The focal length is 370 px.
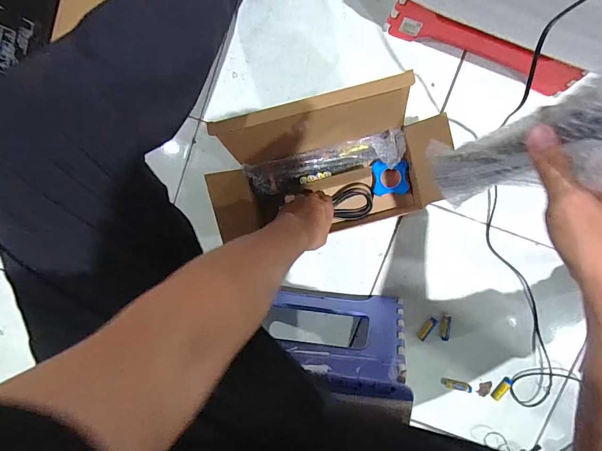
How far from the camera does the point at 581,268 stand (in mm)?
250

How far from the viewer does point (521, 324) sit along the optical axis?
2.227ft

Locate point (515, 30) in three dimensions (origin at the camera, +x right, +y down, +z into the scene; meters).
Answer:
(0.280, -0.255, 0.469)

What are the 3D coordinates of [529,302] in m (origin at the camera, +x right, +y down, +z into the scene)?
(0.428, 0.144, 0.671)

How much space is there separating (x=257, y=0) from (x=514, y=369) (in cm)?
83.0

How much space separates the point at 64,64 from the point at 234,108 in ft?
1.060

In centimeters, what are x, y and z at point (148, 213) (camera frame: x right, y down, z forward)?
(-14.3, -1.1, 36.0)

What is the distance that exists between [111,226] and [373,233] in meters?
0.462

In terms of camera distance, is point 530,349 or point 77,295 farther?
point 530,349

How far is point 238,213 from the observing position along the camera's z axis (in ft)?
1.974

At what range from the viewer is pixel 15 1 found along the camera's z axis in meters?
0.622

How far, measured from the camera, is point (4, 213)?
0.321 metres

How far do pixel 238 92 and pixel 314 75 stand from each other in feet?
0.465

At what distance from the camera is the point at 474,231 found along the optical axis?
26.23 inches

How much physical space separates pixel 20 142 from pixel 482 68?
657 mm

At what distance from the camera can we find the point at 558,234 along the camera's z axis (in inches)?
10.18

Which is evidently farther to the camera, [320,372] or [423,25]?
[423,25]

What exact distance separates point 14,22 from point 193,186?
37.5 cm

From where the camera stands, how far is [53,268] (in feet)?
1.048

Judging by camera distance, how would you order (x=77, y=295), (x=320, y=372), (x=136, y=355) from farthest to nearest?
(x=320, y=372)
(x=77, y=295)
(x=136, y=355)

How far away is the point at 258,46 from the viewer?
26.38 inches

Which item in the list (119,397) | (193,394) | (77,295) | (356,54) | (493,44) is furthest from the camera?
(356,54)

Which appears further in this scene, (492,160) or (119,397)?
(492,160)
